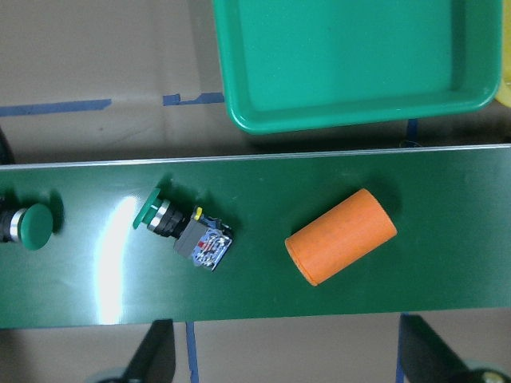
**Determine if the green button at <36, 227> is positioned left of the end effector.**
Yep

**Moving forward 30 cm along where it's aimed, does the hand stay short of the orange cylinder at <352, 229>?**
Nope

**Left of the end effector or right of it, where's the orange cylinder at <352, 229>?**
It's right for the orange cylinder at <352, 229>.

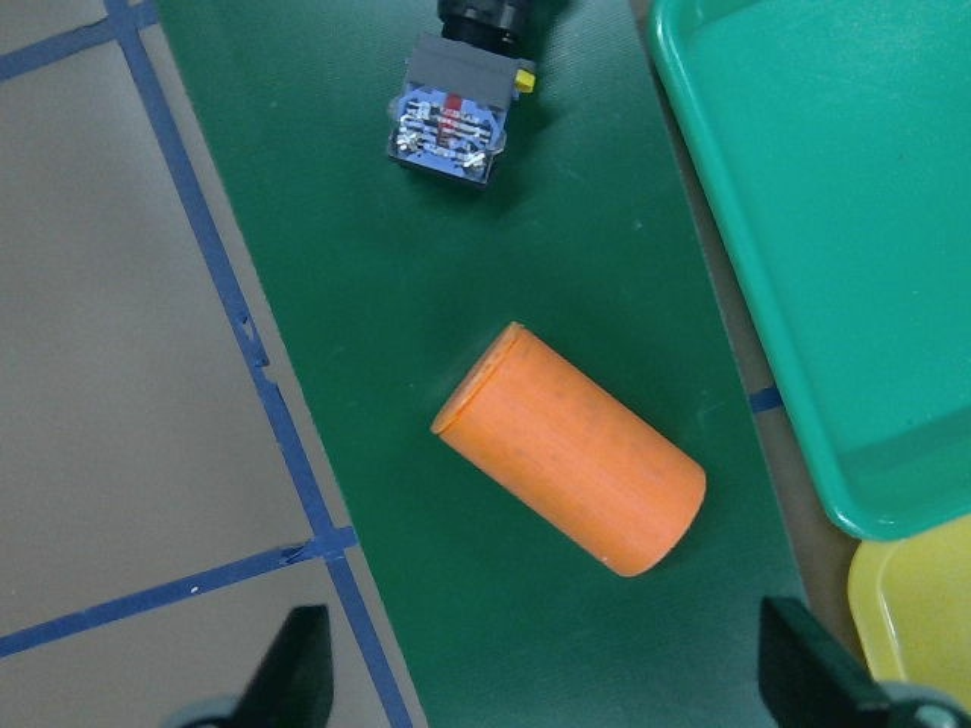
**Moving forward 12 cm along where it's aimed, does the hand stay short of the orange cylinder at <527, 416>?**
Nope

